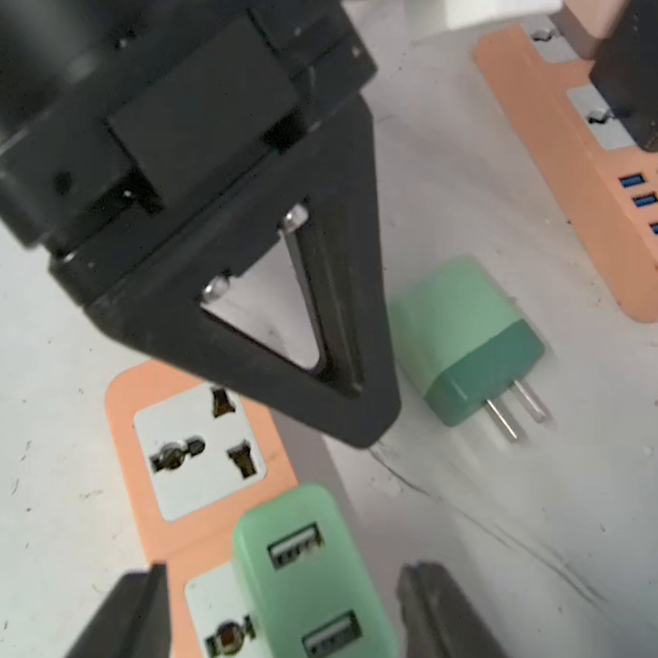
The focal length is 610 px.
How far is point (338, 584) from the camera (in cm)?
13.4
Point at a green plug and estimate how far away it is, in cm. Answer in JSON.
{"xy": [468, 345], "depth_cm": 21.6}
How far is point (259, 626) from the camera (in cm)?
13.3
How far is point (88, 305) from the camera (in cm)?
10.9
